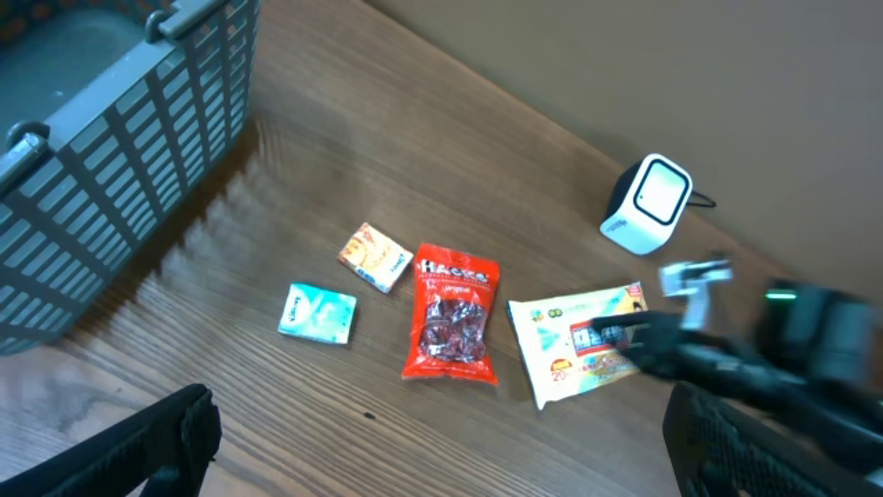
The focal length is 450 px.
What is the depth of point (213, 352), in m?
0.466
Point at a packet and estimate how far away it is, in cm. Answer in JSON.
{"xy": [455, 276], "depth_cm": 55.0}
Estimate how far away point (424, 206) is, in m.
0.599
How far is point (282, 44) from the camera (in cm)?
61.4
